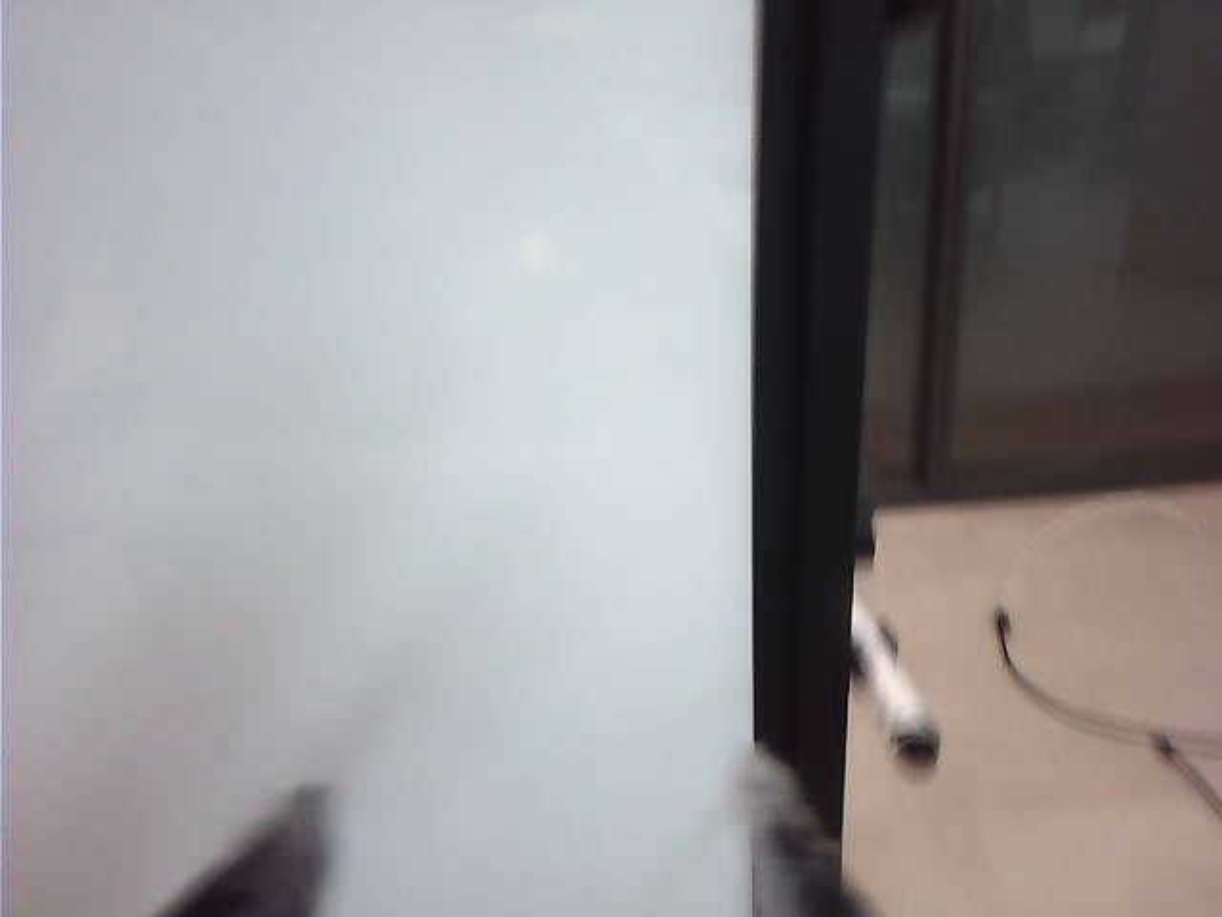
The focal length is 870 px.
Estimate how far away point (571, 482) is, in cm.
32.4
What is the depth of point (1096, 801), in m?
1.411
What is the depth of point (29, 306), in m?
0.292
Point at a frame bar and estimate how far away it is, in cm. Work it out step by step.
Position in the image: (802, 383)
Opposite edges: (753, 415), (862, 418)
Size in pixels = sqrt((862 - 753)**2 + (418 - 415)**2) = 109 px
Actual size ~ 3.7 cm
Depth = focal length * actual size / size in pixels = 870 * 3.7 / 109 = 29.5 cm
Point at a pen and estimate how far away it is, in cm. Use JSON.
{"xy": [892, 684], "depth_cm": 33.0}
